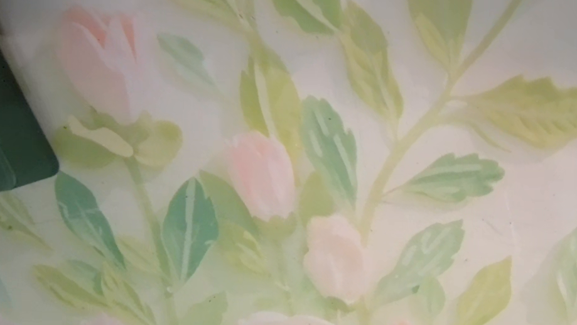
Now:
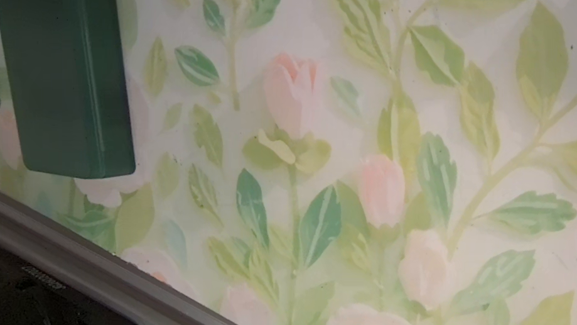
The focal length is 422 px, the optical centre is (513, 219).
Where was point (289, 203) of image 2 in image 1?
[139, 207]
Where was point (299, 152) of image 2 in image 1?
[137, 140]
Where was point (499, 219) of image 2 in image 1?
[416, 190]
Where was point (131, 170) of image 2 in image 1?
out of view
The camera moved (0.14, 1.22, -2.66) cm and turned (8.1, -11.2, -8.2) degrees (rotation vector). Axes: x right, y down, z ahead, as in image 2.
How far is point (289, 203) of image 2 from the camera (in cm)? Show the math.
In image 1: (139, 207)
Lens distortion: small
Corrected for the turn = (139, 207) rotated by (-8.1, 11.2, 8.2) degrees = (267, 224)
Parallax in x = 267 − 289 = -22 px
Pixels from centre = 267 − 513 = -246 px
Depth = (focal length × move right − pixels from centre × move ahead) ÷ parallax = (422 × 0.14 − (-246) × (-2.66)) ÷ (-22) = (59.08 − 654.36) ÷ (-22) = -595.28 ÷ (-22) = 27.1 cm
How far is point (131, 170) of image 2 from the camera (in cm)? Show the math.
In image 1: out of view, so can't triangulate
Depth ≈ 29.7 cm
